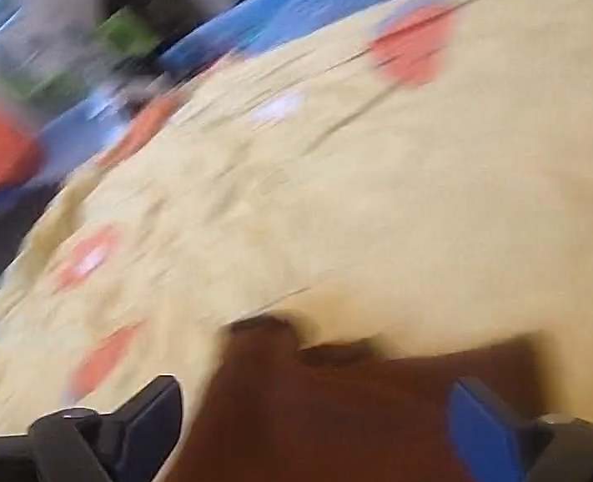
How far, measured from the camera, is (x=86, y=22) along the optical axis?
2609 millimetres

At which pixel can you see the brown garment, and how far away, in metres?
(367, 394), 0.257 metres

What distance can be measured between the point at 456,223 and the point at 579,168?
0.237 ft

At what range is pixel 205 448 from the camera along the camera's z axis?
0.883ft

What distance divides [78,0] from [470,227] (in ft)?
9.106

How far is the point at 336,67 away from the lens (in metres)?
0.576

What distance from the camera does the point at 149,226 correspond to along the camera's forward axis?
0.573 m

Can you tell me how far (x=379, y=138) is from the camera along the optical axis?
432mm

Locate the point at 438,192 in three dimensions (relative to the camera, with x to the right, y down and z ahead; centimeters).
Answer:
(8.2, -2.8, 35.1)

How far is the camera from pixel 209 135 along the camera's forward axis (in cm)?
63.8

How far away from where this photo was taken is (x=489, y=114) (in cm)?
37.3

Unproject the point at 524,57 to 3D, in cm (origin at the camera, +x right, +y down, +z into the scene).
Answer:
(15.5, -12.6, 39.1)

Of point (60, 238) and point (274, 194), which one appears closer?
point (274, 194)

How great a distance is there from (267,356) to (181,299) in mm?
150

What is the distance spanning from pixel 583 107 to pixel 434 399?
0.635ft

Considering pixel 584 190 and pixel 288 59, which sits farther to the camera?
pixel 288 59

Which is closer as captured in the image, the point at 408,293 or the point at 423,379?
the point at 423,379

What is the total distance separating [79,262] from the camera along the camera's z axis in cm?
62.4
